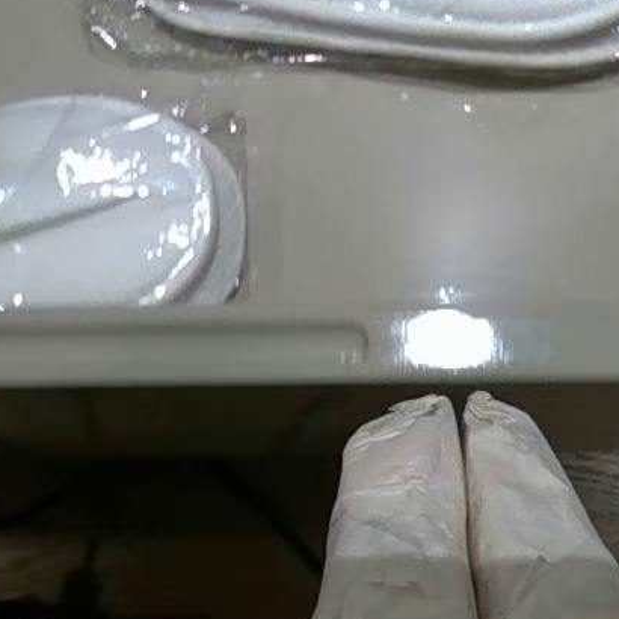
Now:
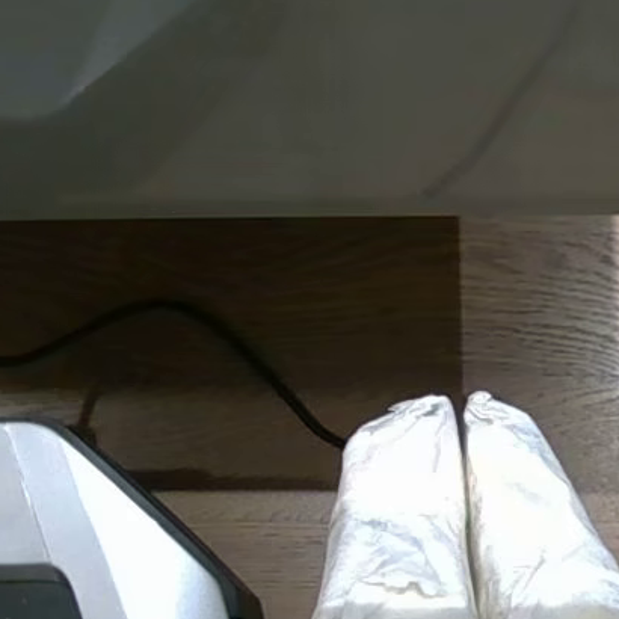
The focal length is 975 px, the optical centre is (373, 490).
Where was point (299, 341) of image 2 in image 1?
[304, 484]
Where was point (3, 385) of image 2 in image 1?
[5, 529]
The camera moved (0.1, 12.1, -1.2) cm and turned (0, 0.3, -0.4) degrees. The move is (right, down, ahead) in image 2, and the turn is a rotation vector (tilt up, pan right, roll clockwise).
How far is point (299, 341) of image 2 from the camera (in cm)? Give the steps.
Same point in image 1: (304, 484)
Lens distortion: small
With the camera's turn undone = (304, 484) rotated by (0, -0.3, 0.4) degrees = (299, 483)
Shift in y = 483 − 341 = 142 px
Pixels from centre = 483 − 490 = -7 px
Depth = (focal length × move down − pixels from centre × move ahead) / shift = (975 × 12.1 − (-7) × (-1.2)) / 142 = (11797.5 − 8.4) / 142 = 11789.1 / 142 = 83.0 cm
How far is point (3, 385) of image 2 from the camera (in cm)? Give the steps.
Same point in image 1: (5, 529)
Lens distortion: small
With the camera's turn undone = (5, 529) rotated by (0, -0.3, 0.4) degrees = (-1, 526)
Shift in y = 526 − 385 = 141 px
Pixels from centre = 526 − 490 = 36 px
Depth = (focal length × move down − pixels from centre × move ahead) / shift = (975 × 12.1 − 36 × (-1.2)) / 141 = (11797.5 − (-43.2)) / 141 = 11840.7 / 141 = 84.0 cm
